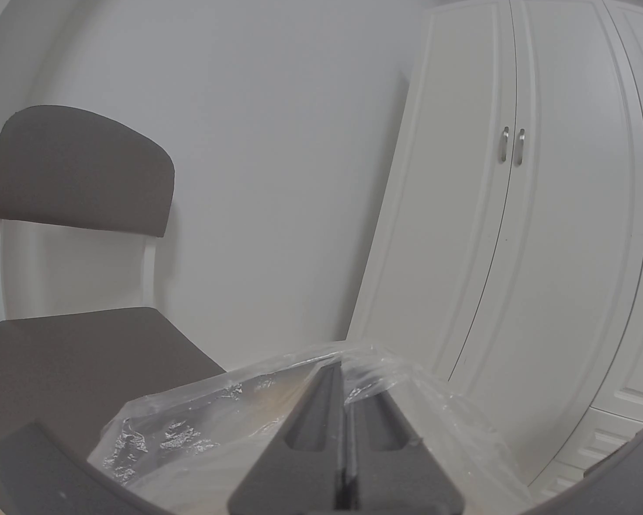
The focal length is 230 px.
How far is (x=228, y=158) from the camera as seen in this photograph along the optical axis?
58.8 cm

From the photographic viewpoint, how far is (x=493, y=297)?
0.486 metres

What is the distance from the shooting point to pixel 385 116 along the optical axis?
37.45 inches

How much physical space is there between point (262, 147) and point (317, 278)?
552 mm

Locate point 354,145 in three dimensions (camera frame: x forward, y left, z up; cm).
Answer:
(87.8, -13.3, 46.8)

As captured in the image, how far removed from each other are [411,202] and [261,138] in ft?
1.682

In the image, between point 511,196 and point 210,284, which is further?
point 210,284

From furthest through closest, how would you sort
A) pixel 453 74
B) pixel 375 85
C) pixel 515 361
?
pixel 375 85 → pixel 453 74 → pixel 515 361

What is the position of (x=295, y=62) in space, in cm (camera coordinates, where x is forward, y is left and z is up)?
(60.0, 10.0, 64.2)

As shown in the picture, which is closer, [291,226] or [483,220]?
[483,220]

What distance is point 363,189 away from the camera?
39.00 inches

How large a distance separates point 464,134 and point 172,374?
0.892 m

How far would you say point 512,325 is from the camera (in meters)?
0.443

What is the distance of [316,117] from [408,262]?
0.595 metres

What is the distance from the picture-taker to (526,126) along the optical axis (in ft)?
1.346

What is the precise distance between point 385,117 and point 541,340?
1.078 m

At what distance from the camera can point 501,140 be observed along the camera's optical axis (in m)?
0.465

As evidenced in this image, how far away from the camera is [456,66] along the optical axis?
545 millimetres

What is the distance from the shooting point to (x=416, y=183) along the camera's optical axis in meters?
0.670

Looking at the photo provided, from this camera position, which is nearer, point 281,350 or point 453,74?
point 453,74

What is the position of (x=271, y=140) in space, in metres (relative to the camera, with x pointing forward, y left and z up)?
(0.651, 0.163, 0.360)

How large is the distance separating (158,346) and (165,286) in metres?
0.290

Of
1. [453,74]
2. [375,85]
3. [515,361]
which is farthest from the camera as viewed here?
[375,85]
